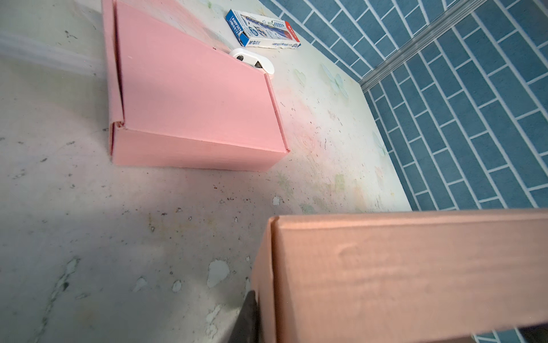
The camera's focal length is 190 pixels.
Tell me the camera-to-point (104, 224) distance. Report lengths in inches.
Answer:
5.0 inches
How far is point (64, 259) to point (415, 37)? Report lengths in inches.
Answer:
36.2 inches
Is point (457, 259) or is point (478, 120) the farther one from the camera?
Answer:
point (478, 120)
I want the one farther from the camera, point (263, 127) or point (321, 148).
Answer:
point (321, 148)
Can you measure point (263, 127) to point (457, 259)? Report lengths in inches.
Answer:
6.6 inches
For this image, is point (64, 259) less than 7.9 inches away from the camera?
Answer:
yes
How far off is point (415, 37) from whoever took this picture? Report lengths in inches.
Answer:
24.3 inches
